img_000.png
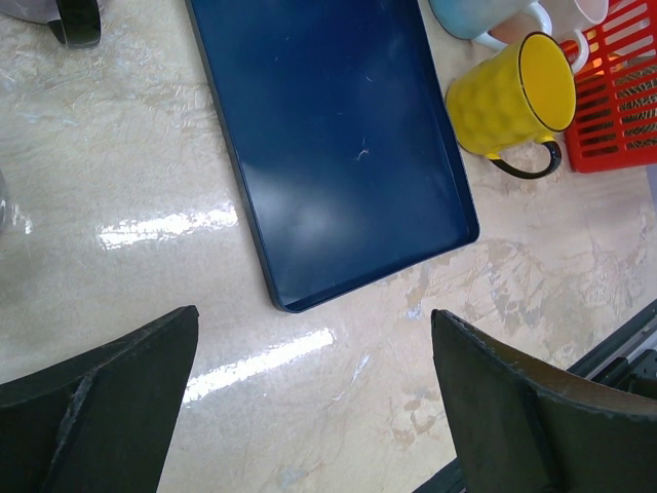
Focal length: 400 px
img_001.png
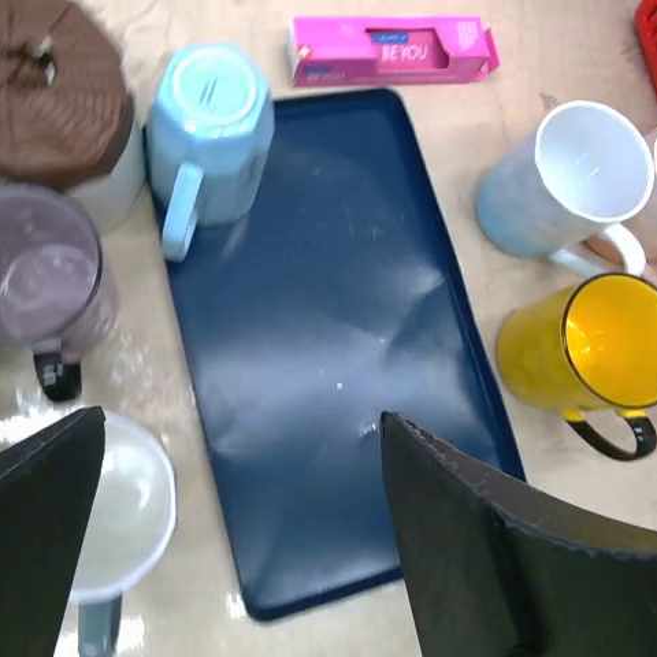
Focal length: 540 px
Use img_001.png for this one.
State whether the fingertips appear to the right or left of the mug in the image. left
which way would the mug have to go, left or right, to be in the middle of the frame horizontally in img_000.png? left
